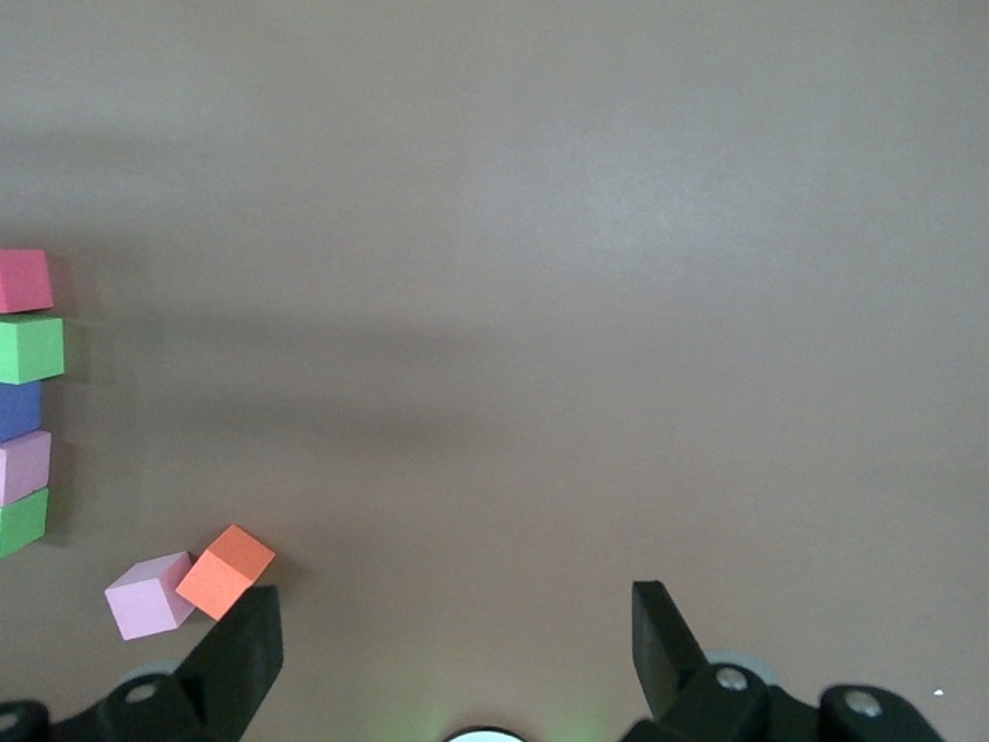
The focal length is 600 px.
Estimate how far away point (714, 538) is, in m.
0.64
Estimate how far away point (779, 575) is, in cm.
64.8
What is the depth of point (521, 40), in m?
0.55
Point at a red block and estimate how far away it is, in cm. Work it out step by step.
Location: (23, 279)
Opposite edges: (27, 249), (27, 311)
Apparent span = 311 - 249 = 62 px
Physical span ≈ 6.2 cm
Distance = focal length · physical span / apparent span = 600 · 6.2 / 62 = 60.0 cm
